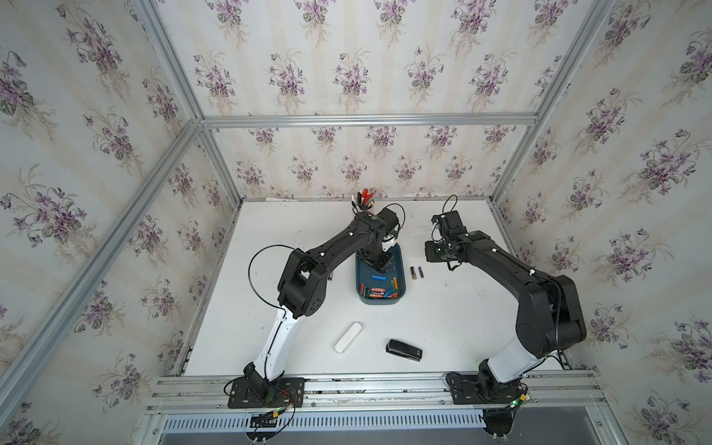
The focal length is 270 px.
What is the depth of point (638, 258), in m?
0.68
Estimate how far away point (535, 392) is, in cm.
76.3
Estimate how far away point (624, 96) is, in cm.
70.5
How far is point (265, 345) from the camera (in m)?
0.63
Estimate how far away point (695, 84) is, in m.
0.57
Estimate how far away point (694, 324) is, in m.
0.57
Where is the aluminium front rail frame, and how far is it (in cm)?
(564, 407), 75.9 cm
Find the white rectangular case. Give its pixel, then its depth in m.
(353, 331), 0.827 m
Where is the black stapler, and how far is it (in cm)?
(394, 346), 79.7 cm
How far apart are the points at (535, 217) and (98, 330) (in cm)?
135.2
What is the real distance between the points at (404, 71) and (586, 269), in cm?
83.2
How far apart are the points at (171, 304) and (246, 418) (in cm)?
40.3
